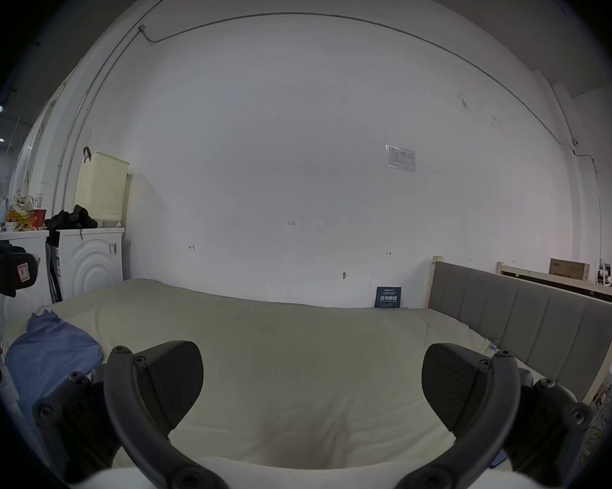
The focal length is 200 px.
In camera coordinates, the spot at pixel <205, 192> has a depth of 113.9 cm.
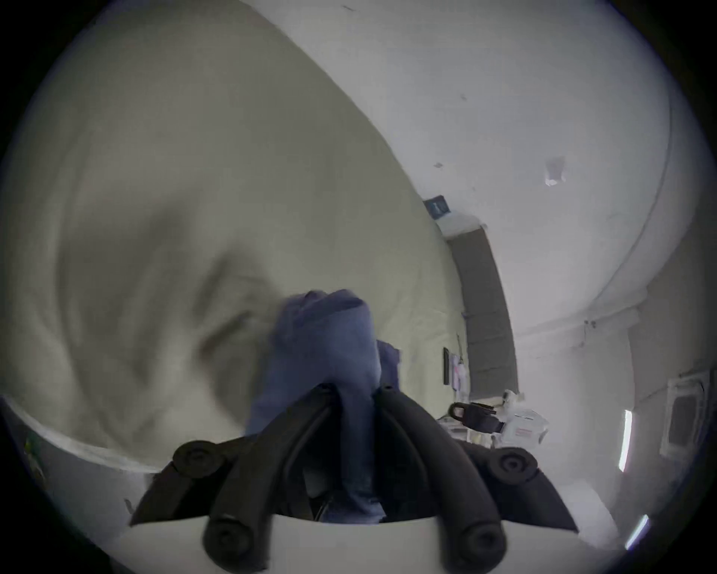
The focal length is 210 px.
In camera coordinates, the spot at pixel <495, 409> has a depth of 33.4 cm.
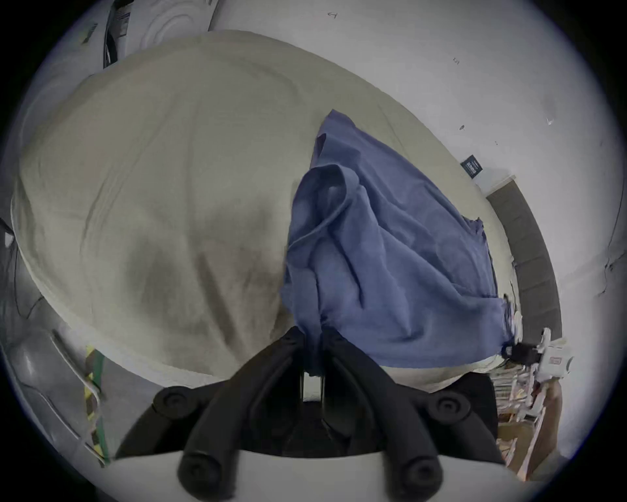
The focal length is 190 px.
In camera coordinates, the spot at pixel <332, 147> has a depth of 20.3 cm.
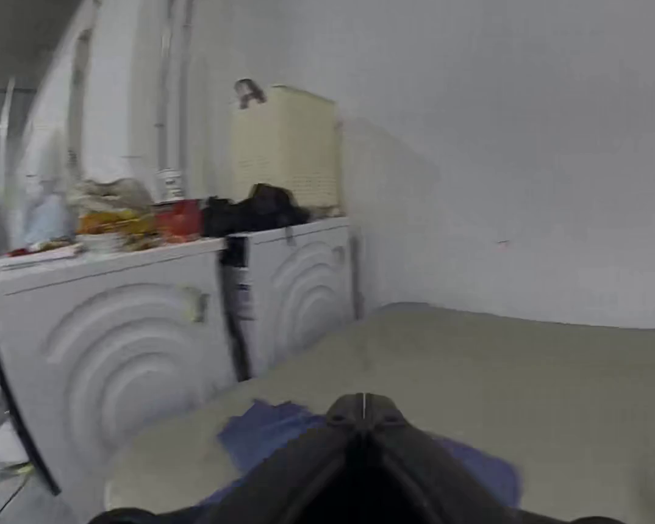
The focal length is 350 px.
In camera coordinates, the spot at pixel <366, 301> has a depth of 156.8 cm.
